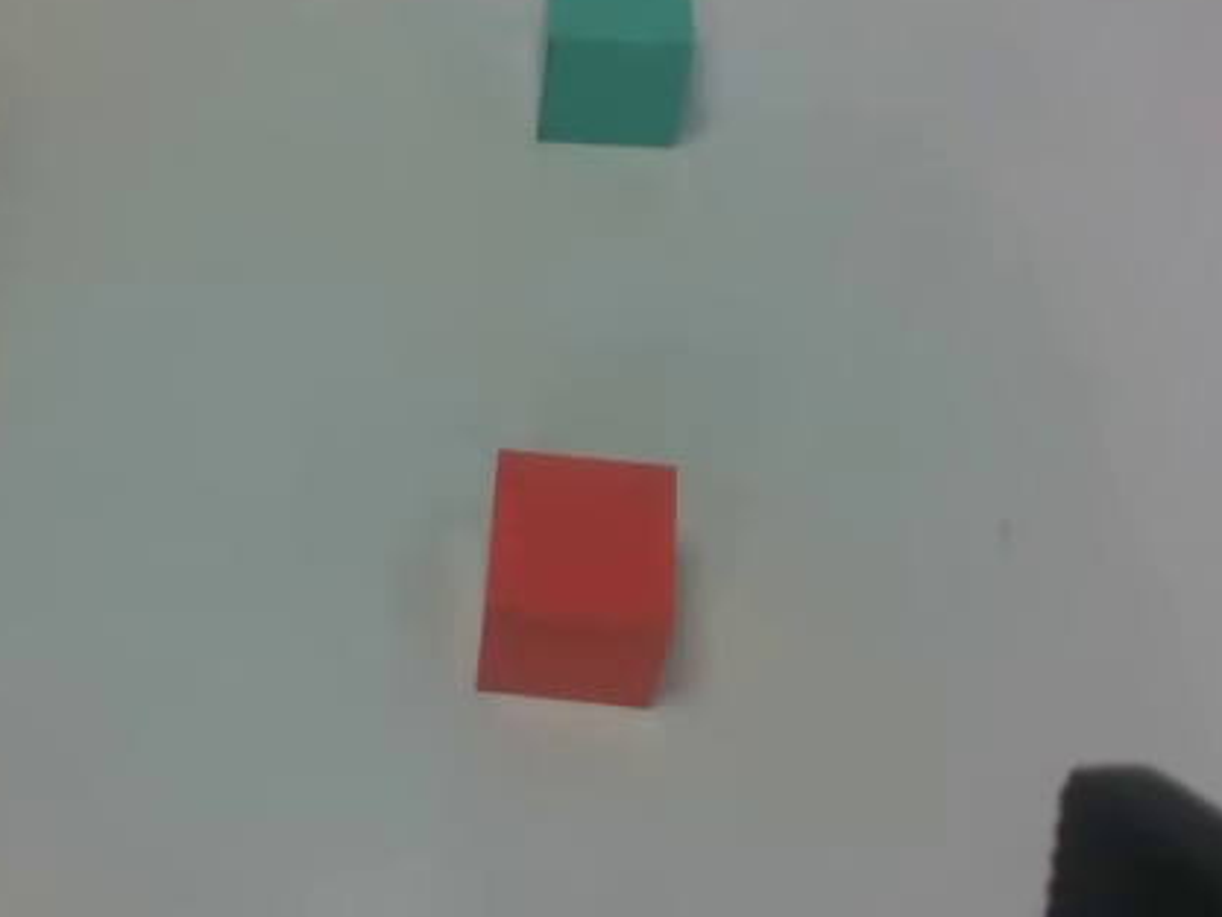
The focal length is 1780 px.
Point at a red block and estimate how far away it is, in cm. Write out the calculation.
Position in the image: (581, 549)
Endpoints: (571, 697), (593, 458)
Span in pixels = √((593 − 571)² + (697 − 458)²) = 240 px
Real span ≈ 5.4 cm
Distance from the camera = focal length × real span ÷ span in pixels = 1780 × 5.4 ÷ 240 = 40.0 cm
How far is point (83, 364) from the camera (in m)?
0.465
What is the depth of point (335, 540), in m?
0.432
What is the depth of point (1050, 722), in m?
0.407
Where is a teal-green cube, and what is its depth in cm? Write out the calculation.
Position in the image: (622, 7)
Endpoints: (547, 41), (693, 48)
Span in pixels = √((693 − 547)² + (48 − 41)²) = 146 px
Real span ≈ 4.0 cm
Distance from the camera = focal length × real span ÷ span in pixels = 1780 × 4.0 ÷ 146 = 48.8 cm
